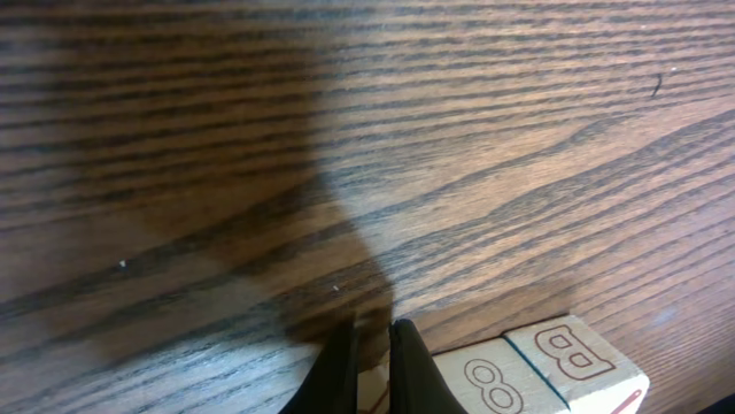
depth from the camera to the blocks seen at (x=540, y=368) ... 10.9cm
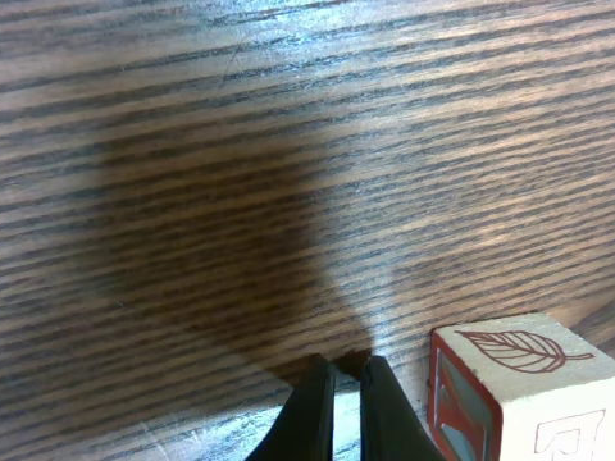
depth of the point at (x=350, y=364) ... 9.6cm
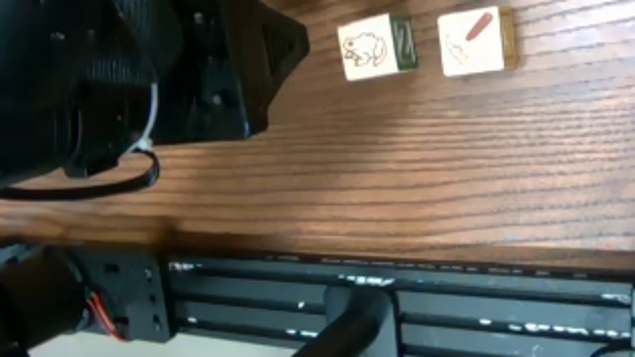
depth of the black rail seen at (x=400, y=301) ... 37.6cm
